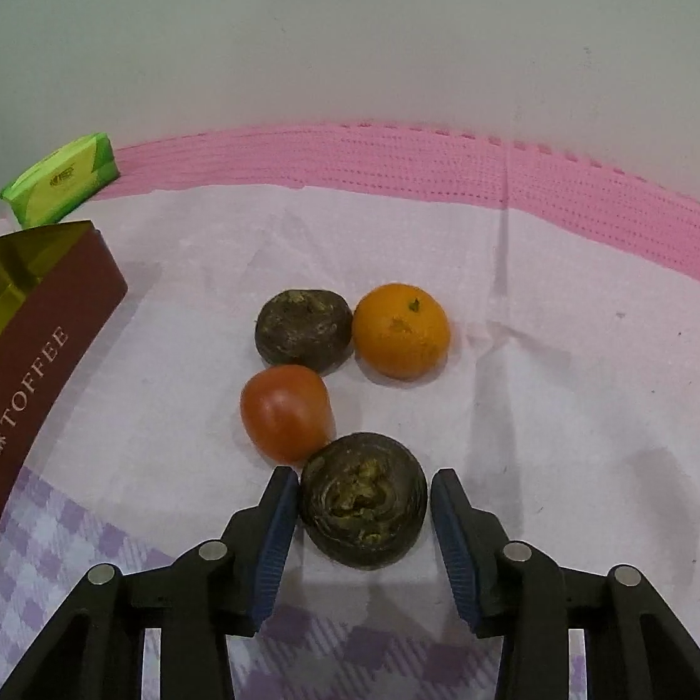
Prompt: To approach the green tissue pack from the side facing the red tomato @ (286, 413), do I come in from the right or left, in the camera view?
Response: Right.

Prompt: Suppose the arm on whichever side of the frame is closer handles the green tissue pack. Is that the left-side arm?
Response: Yes.

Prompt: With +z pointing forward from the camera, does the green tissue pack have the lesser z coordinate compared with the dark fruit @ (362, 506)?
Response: No.

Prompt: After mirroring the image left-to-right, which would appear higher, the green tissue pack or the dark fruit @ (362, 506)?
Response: The green tissue pack.

